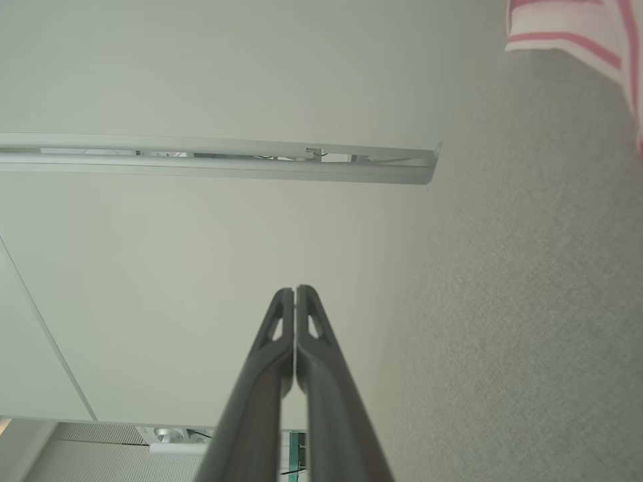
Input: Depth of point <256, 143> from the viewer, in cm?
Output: around 68.3 centimeters
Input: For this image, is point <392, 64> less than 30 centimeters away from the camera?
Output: no
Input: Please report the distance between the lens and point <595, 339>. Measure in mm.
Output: around 159 millimeters
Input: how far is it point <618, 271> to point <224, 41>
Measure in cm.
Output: around 65.0 centimeters
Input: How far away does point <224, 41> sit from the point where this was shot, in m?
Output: around 0.593 meters
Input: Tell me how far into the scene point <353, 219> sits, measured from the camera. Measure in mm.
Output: around 757 millimeters
